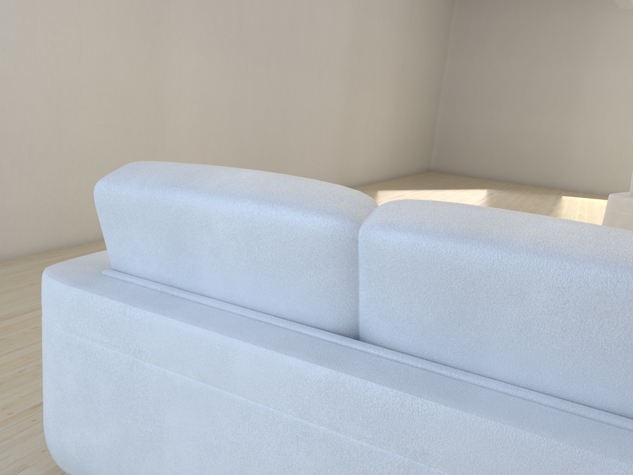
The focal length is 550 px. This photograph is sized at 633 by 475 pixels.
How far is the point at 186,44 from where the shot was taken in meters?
4.08

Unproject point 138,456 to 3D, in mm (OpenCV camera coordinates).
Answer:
(-382, 470, 1179)

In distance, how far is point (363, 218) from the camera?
3.25ft

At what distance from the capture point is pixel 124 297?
45.3 inches

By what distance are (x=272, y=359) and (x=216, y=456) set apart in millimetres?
261

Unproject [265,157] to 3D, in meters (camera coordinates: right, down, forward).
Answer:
(-0.50, -0.79, 5.38)

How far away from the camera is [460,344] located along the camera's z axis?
948mm

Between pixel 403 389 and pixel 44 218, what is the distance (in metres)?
2.97

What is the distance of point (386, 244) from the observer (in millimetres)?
933

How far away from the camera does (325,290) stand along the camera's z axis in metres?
1.04

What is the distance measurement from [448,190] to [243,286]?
7508 mm

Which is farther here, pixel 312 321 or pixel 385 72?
pixel 385 72

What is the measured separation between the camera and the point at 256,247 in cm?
106

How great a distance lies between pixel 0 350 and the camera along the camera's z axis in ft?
6.74

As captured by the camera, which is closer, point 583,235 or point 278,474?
point 583,235

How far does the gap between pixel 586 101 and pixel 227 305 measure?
34.0 feet

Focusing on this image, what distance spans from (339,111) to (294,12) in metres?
1.60

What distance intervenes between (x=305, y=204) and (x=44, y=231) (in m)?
2.77

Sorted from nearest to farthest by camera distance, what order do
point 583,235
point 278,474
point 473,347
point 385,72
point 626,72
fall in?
point 583,235 < point 473,347 < point 278,474 < point 385,72 < point 626,72

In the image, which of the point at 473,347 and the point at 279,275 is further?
the point at 279,275

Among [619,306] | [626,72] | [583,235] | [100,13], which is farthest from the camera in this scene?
[626,72]

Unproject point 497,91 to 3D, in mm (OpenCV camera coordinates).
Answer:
(3460, -2788, 10454)

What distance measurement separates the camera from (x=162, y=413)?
3.70ft
